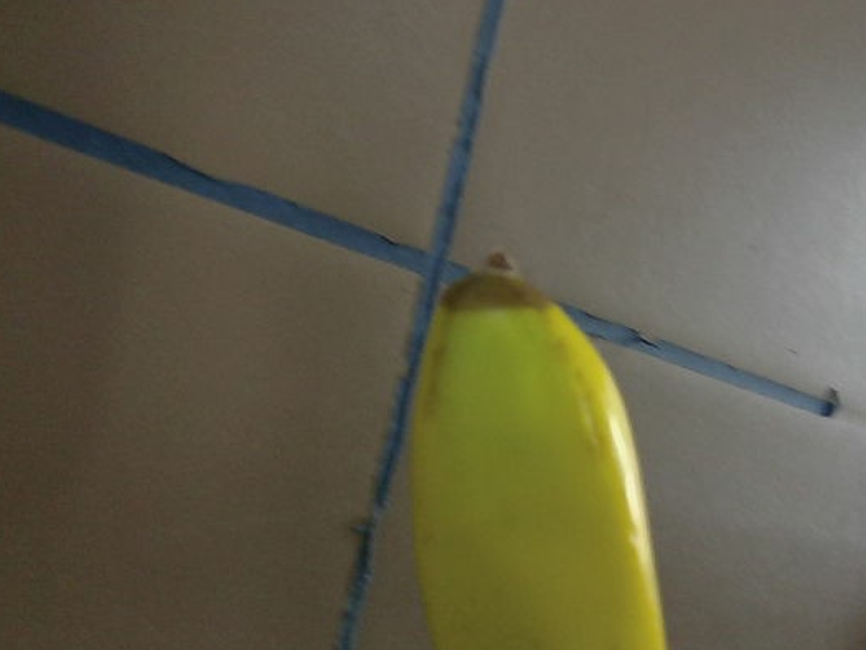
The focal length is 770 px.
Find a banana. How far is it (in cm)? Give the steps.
Position in the image: (536, 576)
Edges: (413, 493), (637, 461)
Size in the image = sqrt((637 - 413)**2 + (493 - 461)**2) = 226 px
Actual size ~ 4.1 cm
Depth = focal length * actual size / size in the image = 770 * 4.1 / 226 = 14.0 cm
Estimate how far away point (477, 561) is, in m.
0.13
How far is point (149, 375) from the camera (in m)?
0.27
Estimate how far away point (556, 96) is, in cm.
37.1
